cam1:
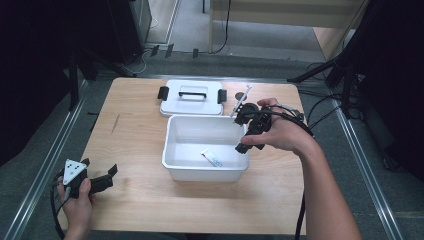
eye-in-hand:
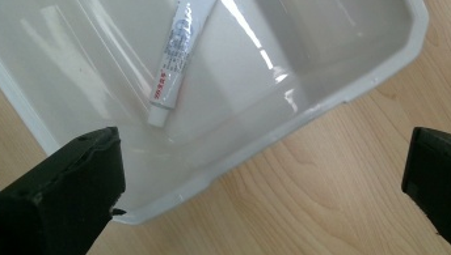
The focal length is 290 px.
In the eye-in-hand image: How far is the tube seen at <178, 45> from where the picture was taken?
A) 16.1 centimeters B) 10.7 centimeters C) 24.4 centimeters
C)
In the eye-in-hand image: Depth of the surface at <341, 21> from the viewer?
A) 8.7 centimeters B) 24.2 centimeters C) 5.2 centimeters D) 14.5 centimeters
B)
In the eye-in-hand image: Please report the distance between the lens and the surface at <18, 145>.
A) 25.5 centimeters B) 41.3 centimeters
A)
